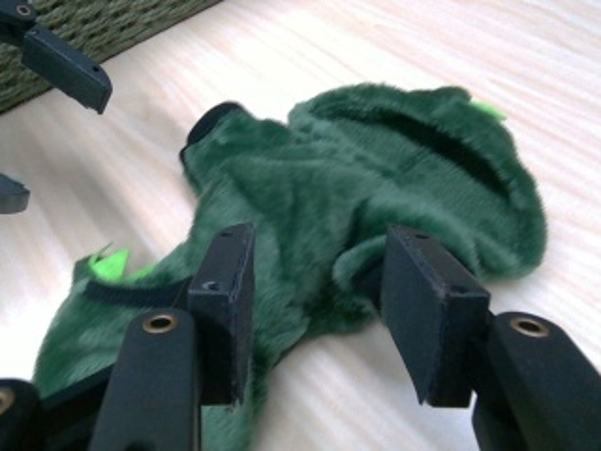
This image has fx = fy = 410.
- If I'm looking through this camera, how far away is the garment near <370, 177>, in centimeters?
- 17.3 centimeters
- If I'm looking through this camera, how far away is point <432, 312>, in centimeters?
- 7.6 centimeters
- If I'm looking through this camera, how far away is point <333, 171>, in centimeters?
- 17.3 centimeters
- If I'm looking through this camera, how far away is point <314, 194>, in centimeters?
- 17.2 centimeters
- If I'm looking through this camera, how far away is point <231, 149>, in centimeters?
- 20.8 centimeters
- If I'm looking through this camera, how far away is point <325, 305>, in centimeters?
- 18.0 centimeters
